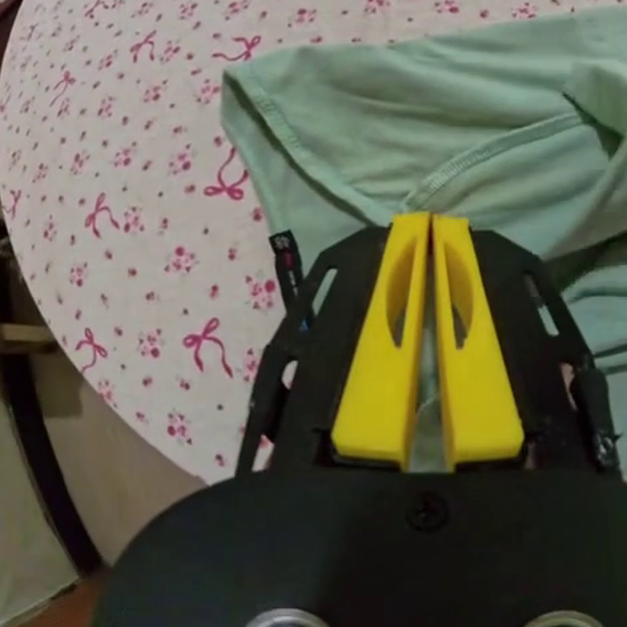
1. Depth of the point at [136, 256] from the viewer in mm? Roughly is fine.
198 millimetres
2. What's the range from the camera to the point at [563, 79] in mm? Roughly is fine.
124 millimetres
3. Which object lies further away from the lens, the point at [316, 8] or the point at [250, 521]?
the point at [316, 8]
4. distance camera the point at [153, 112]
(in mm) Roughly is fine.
198 millimetres
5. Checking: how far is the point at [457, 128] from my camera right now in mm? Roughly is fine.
144 millimetres
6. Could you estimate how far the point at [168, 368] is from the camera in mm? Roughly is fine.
192 millimetres
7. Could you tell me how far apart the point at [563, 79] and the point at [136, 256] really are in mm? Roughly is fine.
238 millimetres
